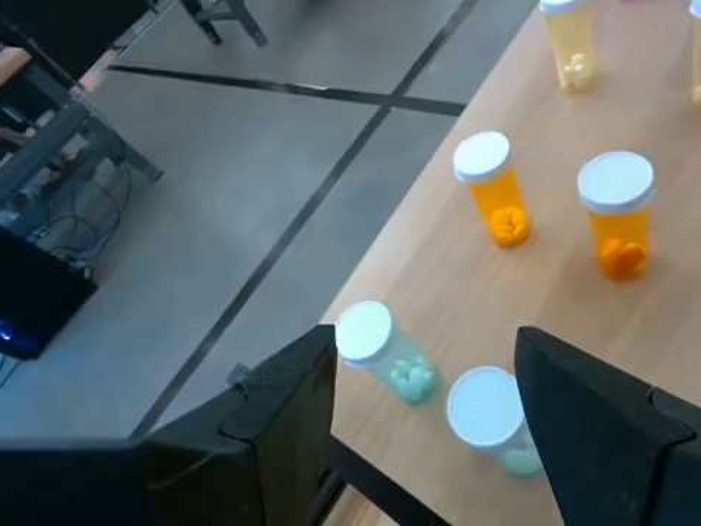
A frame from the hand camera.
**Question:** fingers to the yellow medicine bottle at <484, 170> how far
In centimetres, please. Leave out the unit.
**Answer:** 12.1

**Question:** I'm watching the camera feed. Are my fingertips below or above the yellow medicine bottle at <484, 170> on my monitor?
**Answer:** below

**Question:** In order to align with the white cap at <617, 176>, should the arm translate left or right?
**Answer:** right

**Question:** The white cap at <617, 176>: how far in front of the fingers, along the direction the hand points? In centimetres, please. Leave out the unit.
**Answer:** 8.4

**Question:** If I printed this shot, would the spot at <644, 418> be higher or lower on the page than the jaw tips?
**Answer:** lower

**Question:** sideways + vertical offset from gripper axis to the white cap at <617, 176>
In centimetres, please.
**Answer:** right by 7.6; up by 2.7

